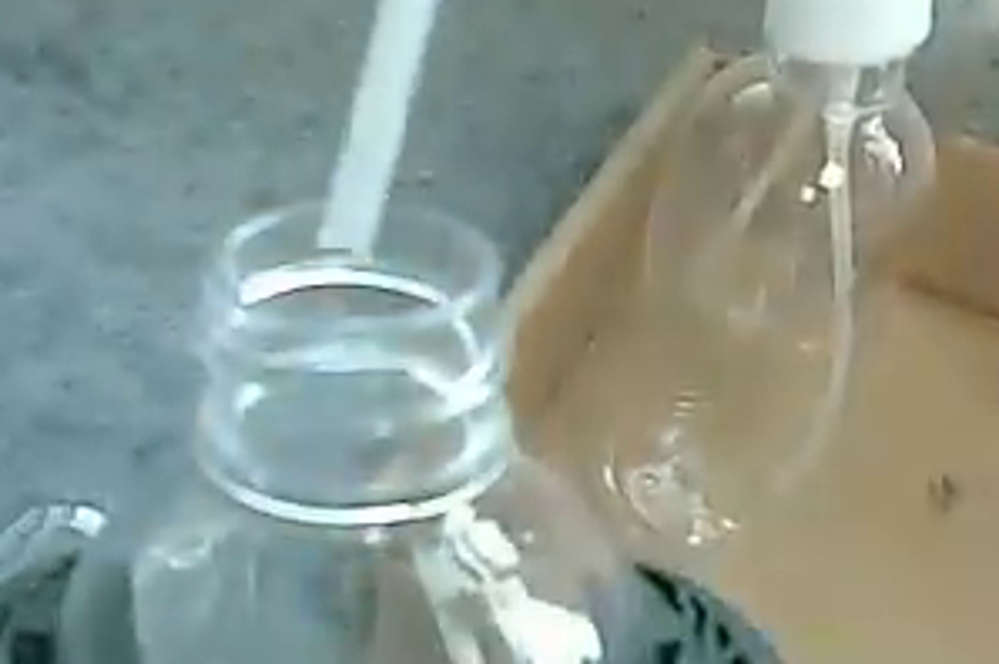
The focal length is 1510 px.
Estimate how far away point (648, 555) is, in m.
0.280
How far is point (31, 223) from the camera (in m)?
0.336
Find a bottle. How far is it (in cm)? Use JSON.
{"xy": [796, 166], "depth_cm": 22.9}
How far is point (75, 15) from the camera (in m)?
0.391
